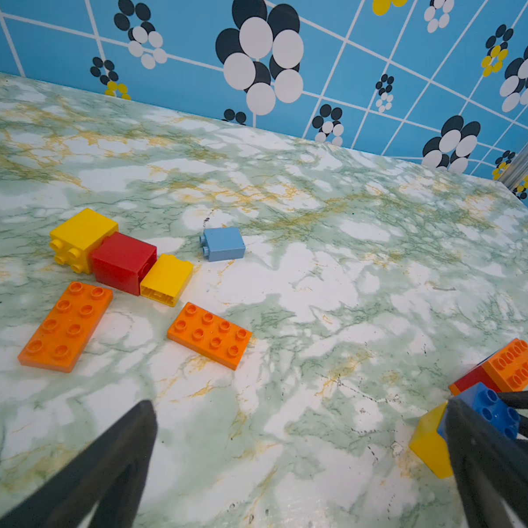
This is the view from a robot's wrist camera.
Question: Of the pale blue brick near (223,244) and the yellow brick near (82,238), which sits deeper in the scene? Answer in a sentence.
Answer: For the pale blue brick near (223,244) versus the yellow brick near (82,238), the deeper object is the pale blue brick.

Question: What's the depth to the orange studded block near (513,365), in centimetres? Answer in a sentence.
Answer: From the lens, the orange studded block near (513,365) is about 27.6 centimetres away.

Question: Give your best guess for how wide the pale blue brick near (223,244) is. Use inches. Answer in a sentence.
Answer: The true width of the pale blue brick near (223,244) is 1.8 inches.

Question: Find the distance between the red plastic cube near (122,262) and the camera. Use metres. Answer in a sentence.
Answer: Along the camera's viewing axis, the red plastic cube near (122,262) is 0.249 metres out.

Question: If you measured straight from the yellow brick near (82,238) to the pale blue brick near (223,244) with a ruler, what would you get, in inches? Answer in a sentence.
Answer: The distance from the yellow brick near (82,238) to the pale blue brick near (223,244) is 4.9 inches.

